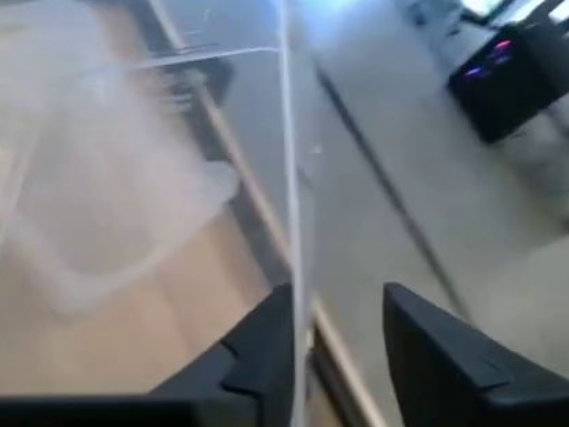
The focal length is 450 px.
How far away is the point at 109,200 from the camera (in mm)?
393

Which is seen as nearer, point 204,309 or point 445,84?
point 204,309

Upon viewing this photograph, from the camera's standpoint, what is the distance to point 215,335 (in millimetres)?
383

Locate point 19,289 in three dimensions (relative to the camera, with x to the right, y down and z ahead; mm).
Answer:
(-191, 56, 328)

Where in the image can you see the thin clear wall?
[294,225]

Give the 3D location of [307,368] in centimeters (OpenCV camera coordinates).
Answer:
(2.2, 14.3, 40.7)

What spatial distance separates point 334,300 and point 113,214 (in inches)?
49.93

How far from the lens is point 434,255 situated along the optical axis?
196.8cm

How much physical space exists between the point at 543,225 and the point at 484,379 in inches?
114.21

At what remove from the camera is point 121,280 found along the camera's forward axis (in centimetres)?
36.6

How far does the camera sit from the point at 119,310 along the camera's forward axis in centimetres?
35.4

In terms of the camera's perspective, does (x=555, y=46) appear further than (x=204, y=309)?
Yes

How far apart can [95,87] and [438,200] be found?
197.8 cm

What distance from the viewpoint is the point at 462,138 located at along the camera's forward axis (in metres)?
2.56

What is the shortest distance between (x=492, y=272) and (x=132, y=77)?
2061 millimetres

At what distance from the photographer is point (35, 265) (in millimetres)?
341

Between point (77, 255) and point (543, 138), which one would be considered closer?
point (77, 255)

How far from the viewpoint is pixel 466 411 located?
0.06 metres
